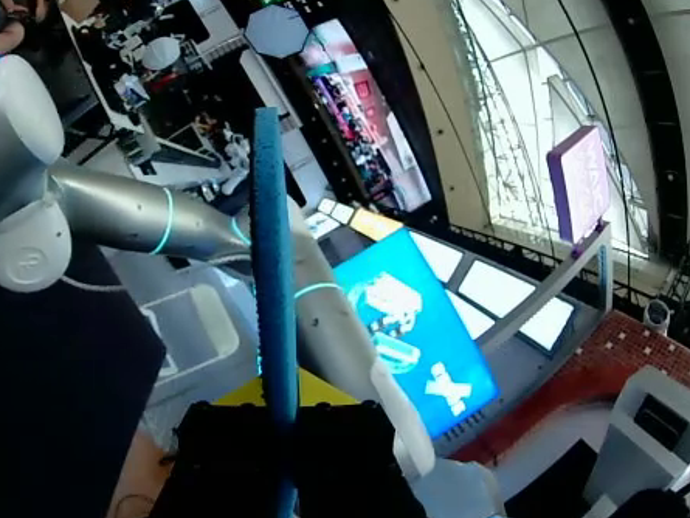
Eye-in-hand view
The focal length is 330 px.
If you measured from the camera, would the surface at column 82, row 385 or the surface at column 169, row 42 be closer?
surface at column 82, row 385

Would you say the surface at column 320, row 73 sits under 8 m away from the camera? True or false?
True

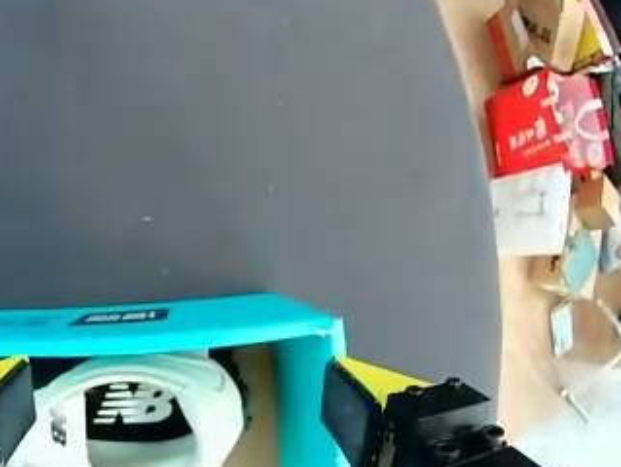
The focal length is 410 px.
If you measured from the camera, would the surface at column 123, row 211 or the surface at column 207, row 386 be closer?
surface at column 207, row 386

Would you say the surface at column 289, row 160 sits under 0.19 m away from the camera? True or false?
False

